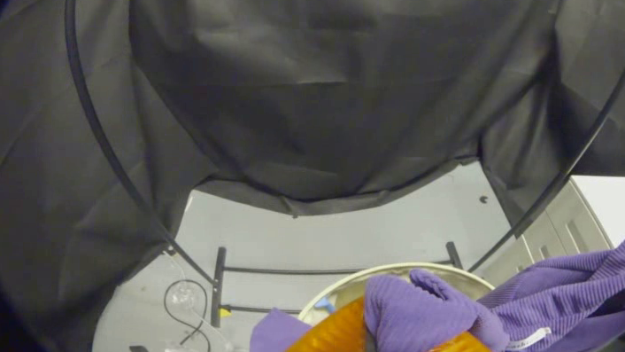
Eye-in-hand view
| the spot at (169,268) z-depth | 34.9 inches |
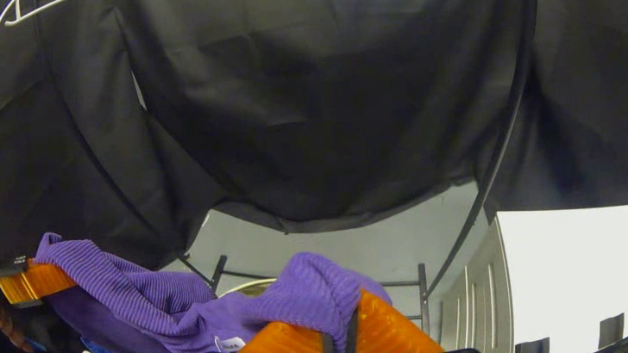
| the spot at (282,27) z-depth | 30.5 inches |
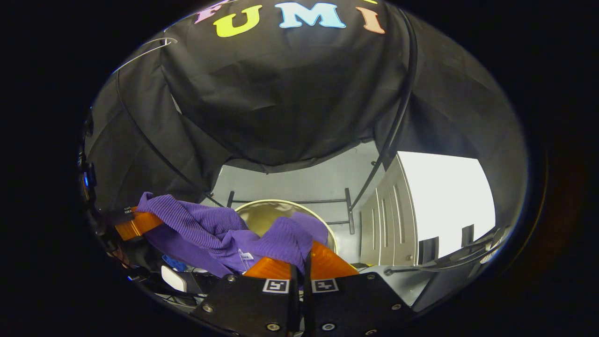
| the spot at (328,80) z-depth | 27.5 inches |
